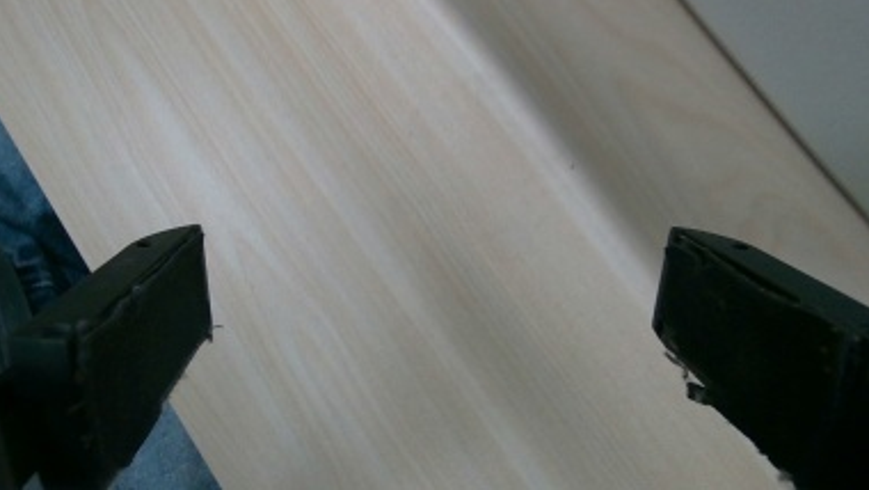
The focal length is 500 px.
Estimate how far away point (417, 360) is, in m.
0.210
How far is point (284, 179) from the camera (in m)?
0.224
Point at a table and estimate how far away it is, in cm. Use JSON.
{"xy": [385, 204], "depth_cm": 21.9}
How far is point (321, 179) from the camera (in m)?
0.222
